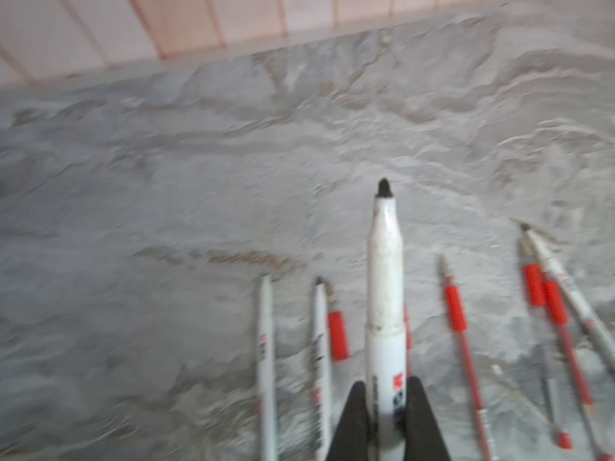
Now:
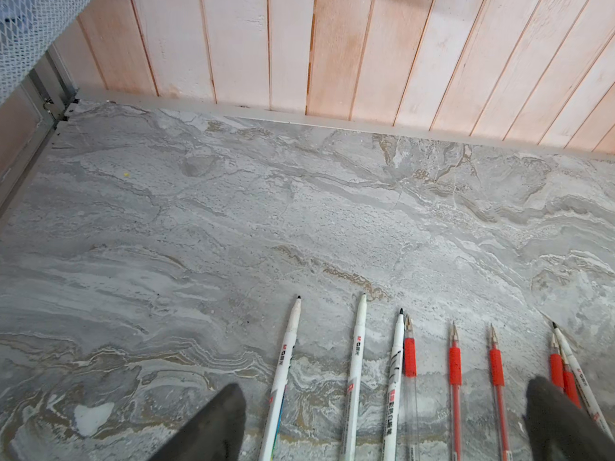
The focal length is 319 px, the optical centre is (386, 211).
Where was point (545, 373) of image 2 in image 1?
[521, 291]
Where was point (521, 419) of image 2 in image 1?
[497, 359]
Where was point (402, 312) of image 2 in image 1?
[321, 281]
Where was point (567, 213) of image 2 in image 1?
[527, 77]
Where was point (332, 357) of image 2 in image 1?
[236, 371]
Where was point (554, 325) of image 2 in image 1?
[525, 227]
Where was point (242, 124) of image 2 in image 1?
[64, 101]
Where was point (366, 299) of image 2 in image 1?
[270, 280]
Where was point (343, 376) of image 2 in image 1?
[254, 390]
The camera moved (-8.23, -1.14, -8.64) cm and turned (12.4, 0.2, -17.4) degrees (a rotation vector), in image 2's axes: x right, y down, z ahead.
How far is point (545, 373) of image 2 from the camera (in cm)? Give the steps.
In image 1: (521, 291)
Lens distortion: small, but non-square pixels can throw off triangulation
Depth by eye ~ 31.2 cm
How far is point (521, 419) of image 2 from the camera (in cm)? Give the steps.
In image 1: (497, 359)
Lens distortion: small, but non-square pixels can throw off triangulation
Depth by eye ~ 28.0 cm
